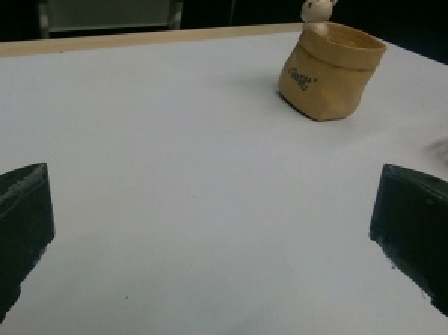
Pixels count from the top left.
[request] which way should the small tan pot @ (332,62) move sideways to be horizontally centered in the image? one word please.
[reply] left
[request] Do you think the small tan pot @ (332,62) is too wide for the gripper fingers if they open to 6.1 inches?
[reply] No.
